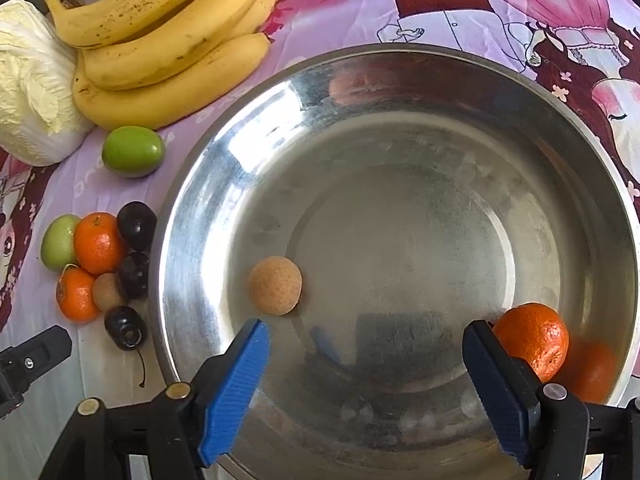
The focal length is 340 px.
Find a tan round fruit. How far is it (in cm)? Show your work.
Location: (275, 278)
Opposite edges: (275, 256), (275, 314)
Size in pixels = 314 − 256 = 58 px
Physical size ≈ 2.7 cm
Distance from the camera = focal length × physical size / size in pixels = 340 × 2.7 / 58 = 15.8 cm
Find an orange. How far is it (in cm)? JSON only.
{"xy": [531, 330], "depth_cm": 11.9}
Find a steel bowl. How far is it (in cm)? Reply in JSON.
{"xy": [431, 192], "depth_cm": 17.3}
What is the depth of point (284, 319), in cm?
16.0
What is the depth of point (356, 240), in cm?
16.9
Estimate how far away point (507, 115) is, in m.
0.165
